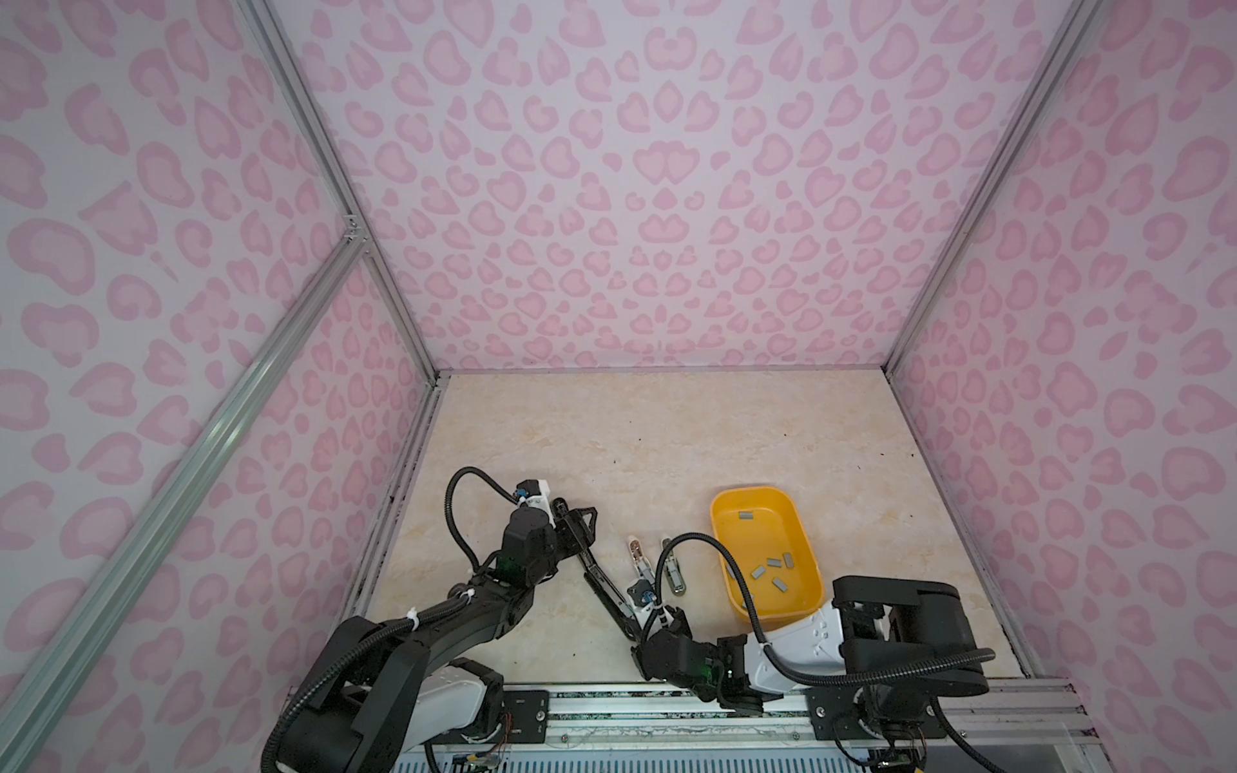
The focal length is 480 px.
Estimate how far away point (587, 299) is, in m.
1.110
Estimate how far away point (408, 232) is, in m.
0.978
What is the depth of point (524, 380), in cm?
122.8
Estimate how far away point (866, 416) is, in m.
1.149
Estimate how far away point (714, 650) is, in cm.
65.1
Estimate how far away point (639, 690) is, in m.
0.780
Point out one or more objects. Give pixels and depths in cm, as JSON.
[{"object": "pink mini stapler", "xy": [632, 542], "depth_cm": 86.9}, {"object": "diagonal aluminium frame bar", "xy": [263, 369], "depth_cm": 69.2}]
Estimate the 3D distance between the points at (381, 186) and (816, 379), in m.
1.043
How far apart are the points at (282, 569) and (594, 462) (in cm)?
57.3
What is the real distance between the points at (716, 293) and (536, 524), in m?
0.677
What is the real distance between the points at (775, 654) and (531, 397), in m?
0.826
